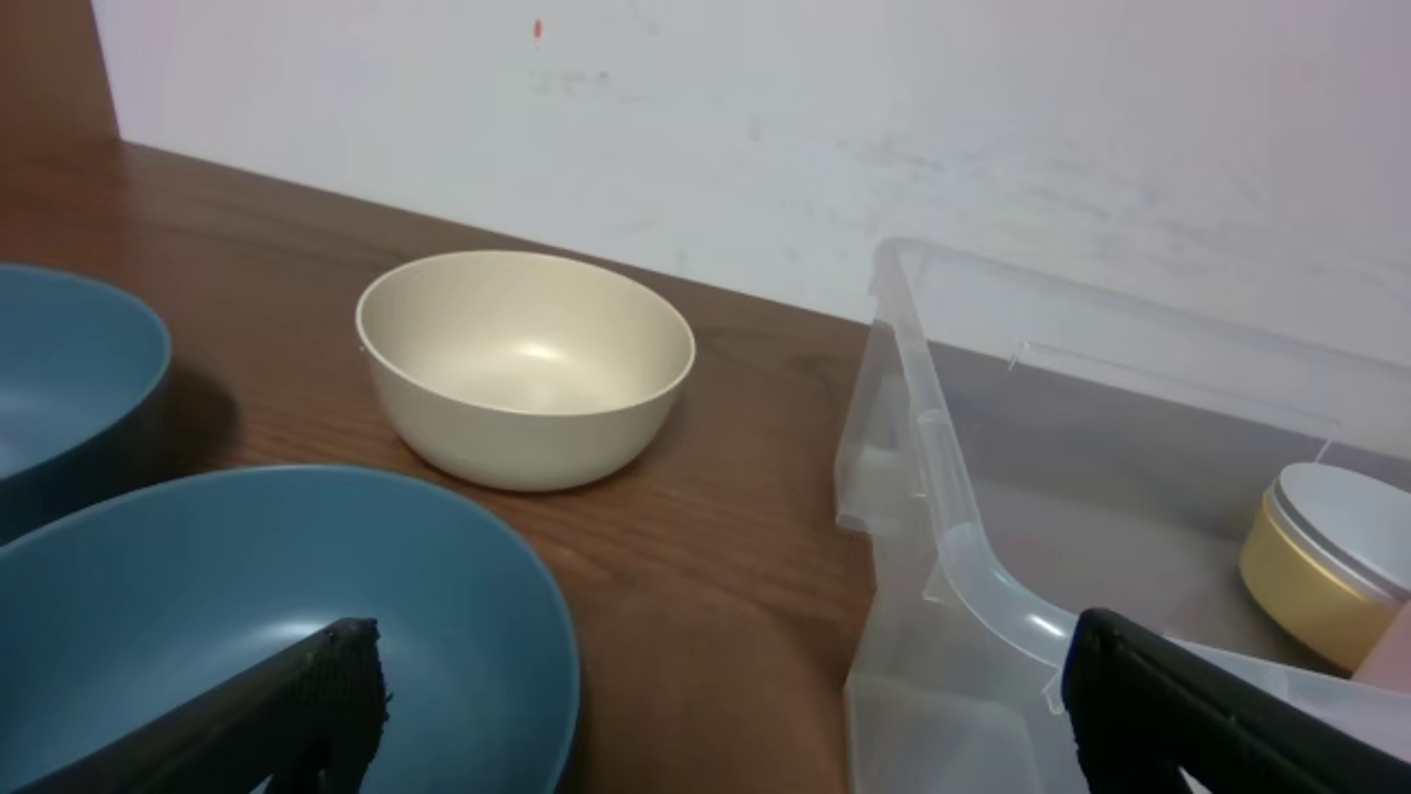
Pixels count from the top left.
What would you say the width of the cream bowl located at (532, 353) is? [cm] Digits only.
14.8
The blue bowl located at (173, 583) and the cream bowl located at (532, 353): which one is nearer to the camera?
blue bowl
